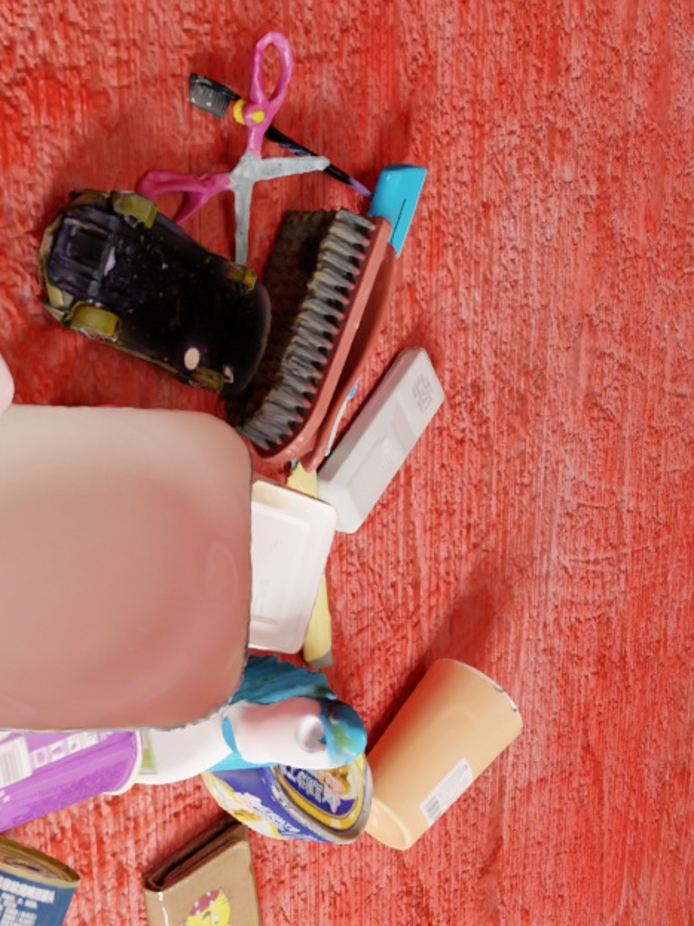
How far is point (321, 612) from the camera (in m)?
0.834
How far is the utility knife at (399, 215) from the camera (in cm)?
82.5
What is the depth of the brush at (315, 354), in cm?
76.9
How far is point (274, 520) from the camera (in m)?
0.615
